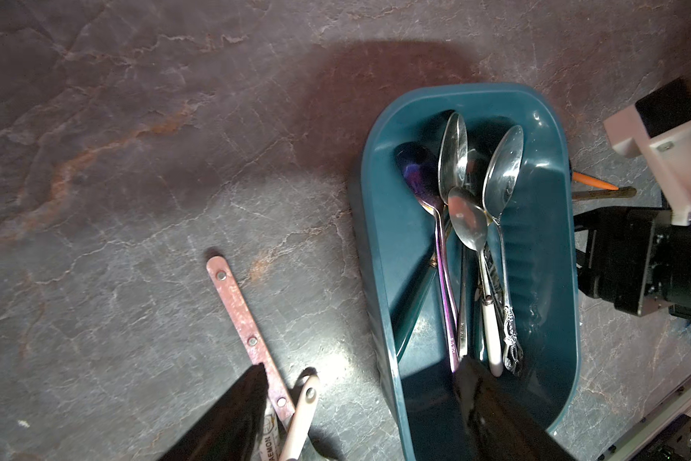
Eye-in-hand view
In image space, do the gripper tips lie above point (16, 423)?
Yes.
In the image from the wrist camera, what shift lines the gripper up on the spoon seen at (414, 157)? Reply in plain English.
Translate 4.0 cm right and 4.2 cm up.
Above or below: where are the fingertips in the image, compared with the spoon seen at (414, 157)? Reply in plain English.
The fingertips appear below the spoon seen at (414, 157) in the image.
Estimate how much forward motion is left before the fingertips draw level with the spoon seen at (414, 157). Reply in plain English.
Close to 14.7 cm.
